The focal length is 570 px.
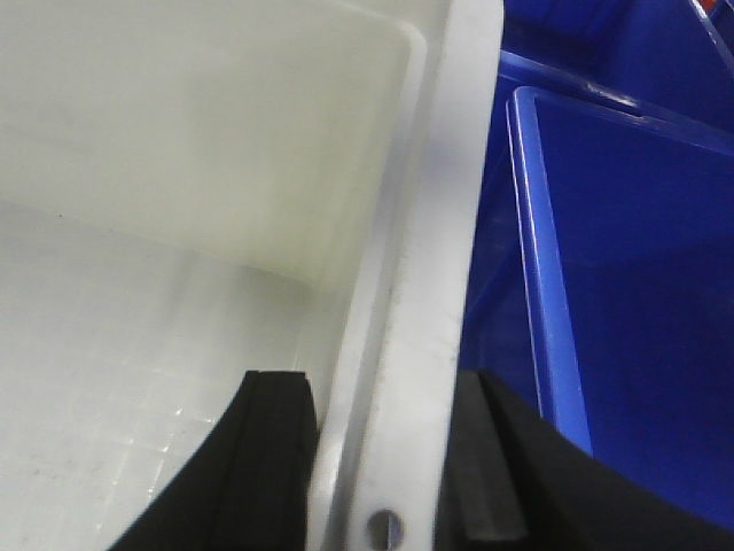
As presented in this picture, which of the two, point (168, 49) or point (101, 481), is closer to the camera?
point (168, 49)

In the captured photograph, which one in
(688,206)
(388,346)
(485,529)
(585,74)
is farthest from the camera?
(585,74)

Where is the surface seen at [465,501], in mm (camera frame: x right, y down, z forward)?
(14, 35, 81)

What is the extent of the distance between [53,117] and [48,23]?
1.98 inches

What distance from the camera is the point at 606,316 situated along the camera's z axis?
529 millimetres

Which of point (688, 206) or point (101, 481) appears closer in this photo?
point (101, 481)

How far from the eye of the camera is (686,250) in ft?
1.768

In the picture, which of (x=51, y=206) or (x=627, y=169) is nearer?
(x=51, y=206)

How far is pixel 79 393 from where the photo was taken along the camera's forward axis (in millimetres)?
279

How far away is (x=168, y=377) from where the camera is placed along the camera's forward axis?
0.291 metres

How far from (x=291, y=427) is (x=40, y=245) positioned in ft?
0.907

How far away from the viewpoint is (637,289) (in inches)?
22.01

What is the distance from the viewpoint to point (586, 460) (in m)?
0.080

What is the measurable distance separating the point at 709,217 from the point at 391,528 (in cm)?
50.7

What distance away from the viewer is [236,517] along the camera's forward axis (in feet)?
0.239

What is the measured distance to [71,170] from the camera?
28.5 cm

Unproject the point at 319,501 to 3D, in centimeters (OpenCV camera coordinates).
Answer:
(-0.8, 4.4, 10.3)

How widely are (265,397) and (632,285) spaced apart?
54.0 cm

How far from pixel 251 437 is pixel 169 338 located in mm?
229

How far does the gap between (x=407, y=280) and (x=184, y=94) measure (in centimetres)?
14.6

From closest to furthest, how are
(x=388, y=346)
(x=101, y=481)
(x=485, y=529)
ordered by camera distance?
1. (x=485, y=529)
2. (x=388, y=346)
3. (x=101, y=481)

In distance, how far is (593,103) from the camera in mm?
443

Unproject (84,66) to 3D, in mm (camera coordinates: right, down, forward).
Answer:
(-112, -75, 228)
